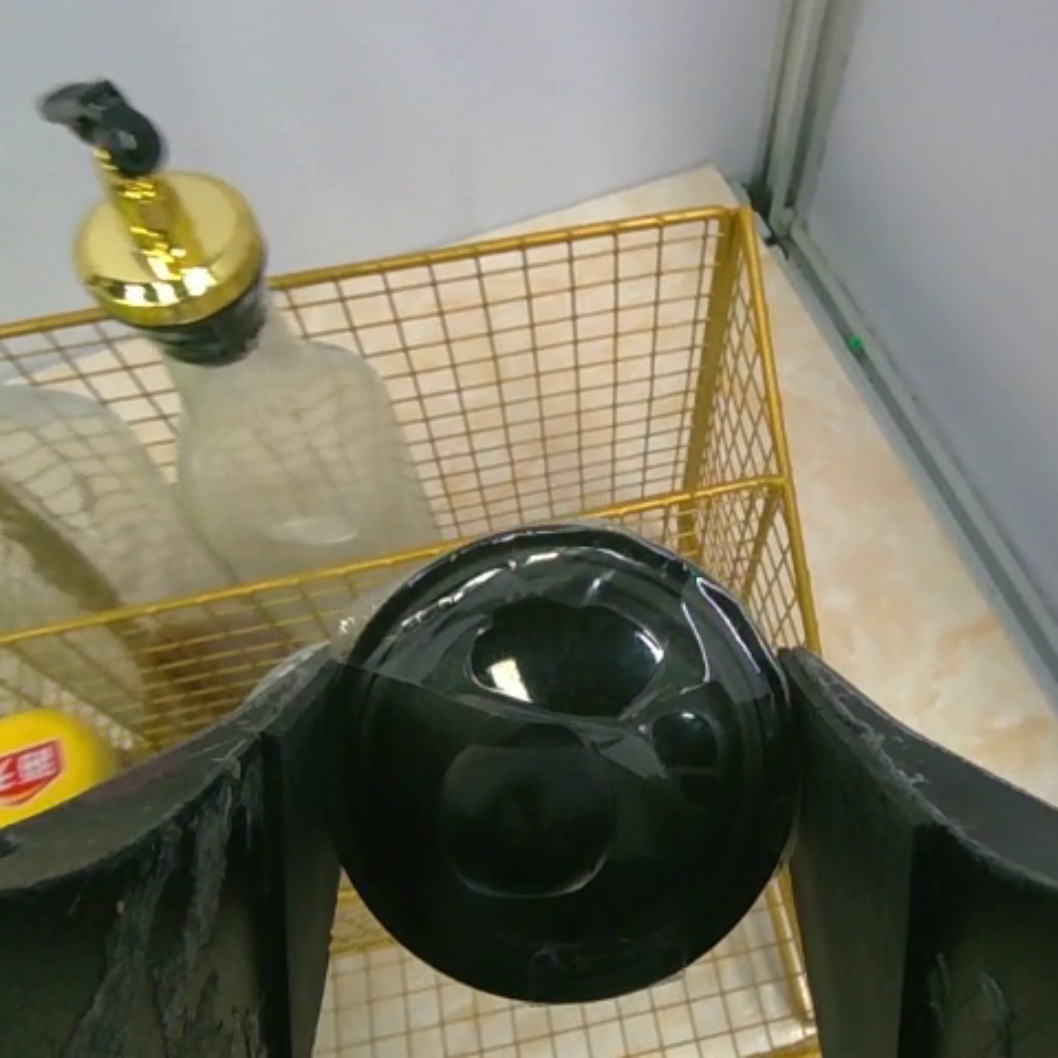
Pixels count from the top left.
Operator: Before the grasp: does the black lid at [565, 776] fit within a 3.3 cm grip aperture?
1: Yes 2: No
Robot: 2
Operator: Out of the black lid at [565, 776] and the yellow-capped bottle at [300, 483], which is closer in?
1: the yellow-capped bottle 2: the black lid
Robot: 2
